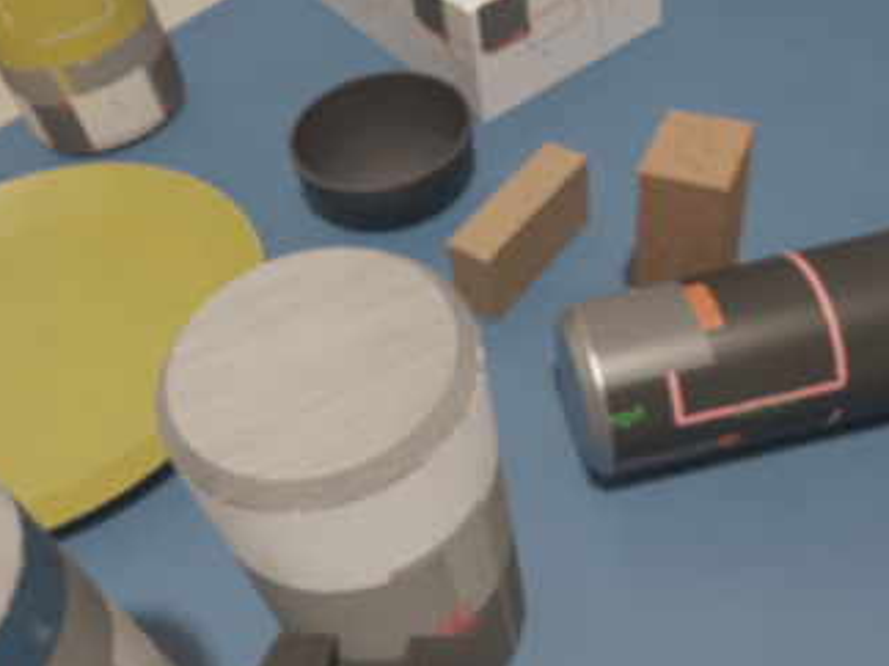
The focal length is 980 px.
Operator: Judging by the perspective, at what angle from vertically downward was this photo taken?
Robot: 41 deg
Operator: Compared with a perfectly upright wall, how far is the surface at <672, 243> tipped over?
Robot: 0 deg
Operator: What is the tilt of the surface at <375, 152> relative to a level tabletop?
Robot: 0 deg
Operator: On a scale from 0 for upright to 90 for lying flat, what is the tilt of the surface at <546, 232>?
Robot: 0 deg
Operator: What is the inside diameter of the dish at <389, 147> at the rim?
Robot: 7.1 cm
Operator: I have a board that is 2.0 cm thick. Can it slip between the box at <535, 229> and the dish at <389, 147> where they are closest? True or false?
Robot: true
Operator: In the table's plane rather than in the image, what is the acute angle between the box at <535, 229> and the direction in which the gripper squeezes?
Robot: 53 deg
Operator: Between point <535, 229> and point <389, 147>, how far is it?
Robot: 10.1 cm
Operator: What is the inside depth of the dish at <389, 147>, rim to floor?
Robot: 2.3 cm
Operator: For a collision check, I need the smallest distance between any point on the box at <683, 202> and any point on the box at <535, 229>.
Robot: 3.2 cm
